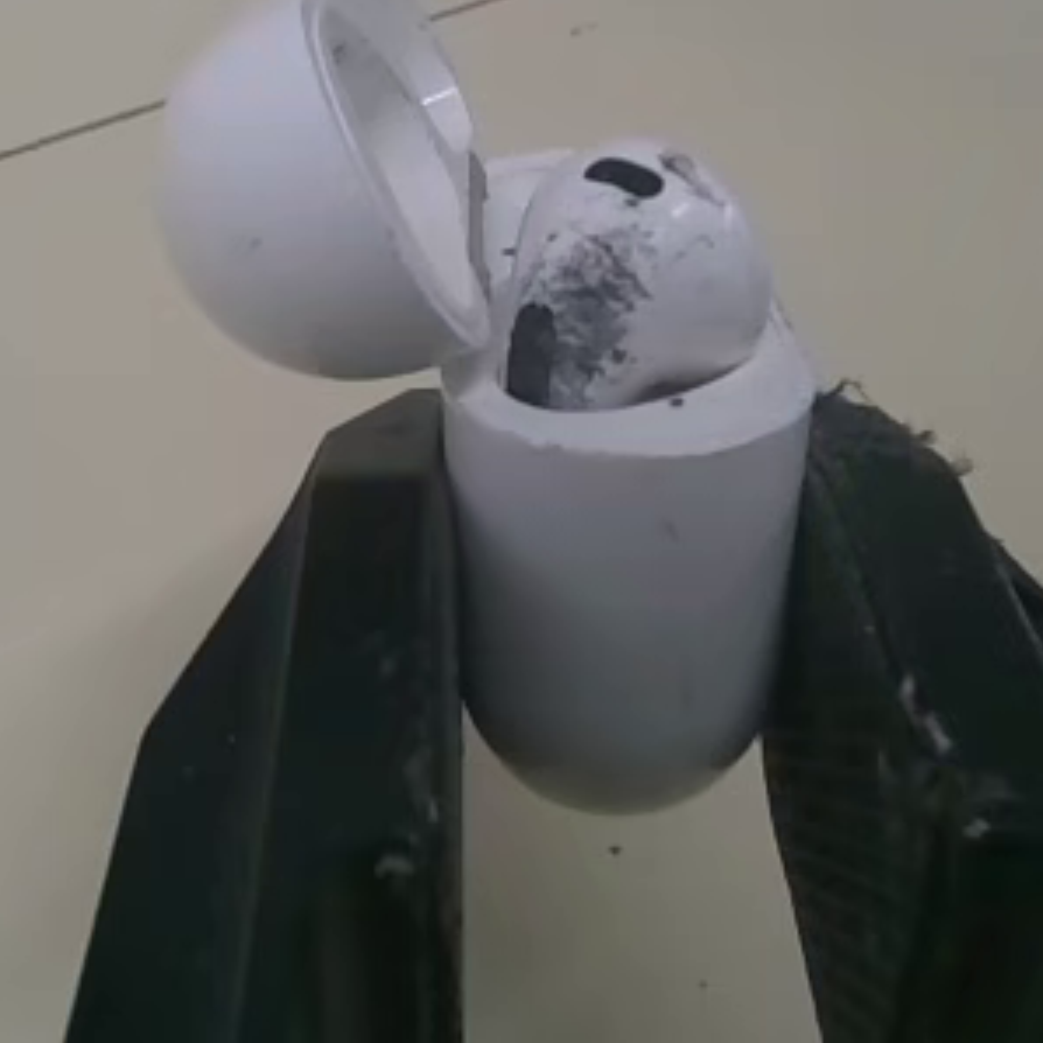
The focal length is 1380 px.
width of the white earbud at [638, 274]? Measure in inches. Close to 0.5 in.
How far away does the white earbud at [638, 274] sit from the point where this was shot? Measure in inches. It's roughly 2.8 in from the lens.
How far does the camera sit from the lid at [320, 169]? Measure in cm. The depth is 6.6 cm.
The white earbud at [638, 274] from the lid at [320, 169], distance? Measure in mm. roughly 17 mm
